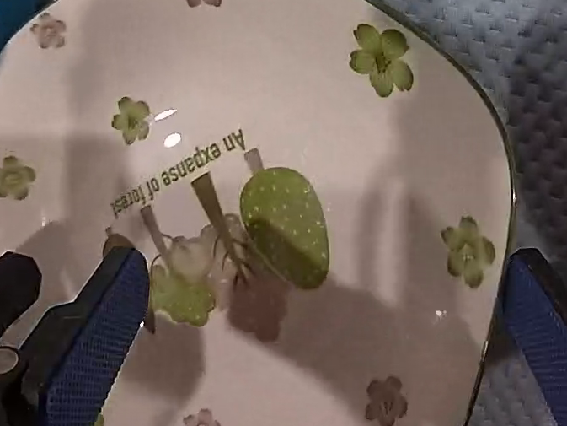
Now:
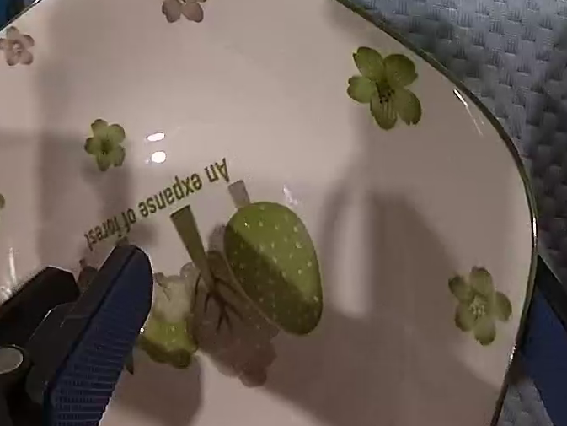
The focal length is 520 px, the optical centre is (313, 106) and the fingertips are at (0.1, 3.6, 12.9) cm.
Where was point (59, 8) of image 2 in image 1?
out of view
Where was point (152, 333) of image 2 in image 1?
[171, 295]
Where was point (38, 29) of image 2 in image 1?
[69, 15]
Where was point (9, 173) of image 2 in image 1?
[40, 148]
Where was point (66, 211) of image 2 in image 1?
[94, 182]
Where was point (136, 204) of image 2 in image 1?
[159, 174]
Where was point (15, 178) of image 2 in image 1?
[46, 153]
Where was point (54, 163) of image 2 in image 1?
[82, 138]
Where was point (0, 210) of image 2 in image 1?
[31, 183]
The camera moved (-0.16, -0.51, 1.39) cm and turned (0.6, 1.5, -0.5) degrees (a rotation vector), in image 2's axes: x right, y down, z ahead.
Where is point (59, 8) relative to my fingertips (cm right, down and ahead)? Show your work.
In image 1: out of view, so can't triangulate
Depth by eye: about 11.9 cm
Right of the camera: about -6.5 cm
Down from the camera: about -2.5 cm
Offset = (right, down, depth) - fingertips = (-6.5, -2.5, 11.9) - (0.1, 3.6, 12.9) = (-6.6, -6.1, -1.0) cm
Between the fingers? no
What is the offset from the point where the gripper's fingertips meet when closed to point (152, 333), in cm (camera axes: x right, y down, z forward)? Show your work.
In image 1: (171, 295)
Lens distortion: too large to triangulate
Depth by eye: about 12.3 cm
Right of the camera: about -4.3 cm
Down from the camera: about 6.0 cm
Offset = (right, down, depth) - fingertips = (-4.3, 6.0, 12.3) - (0.1, 3.6, 12.9) = (-4.4, 2.4, -0.6) cm
Between the fingers? no
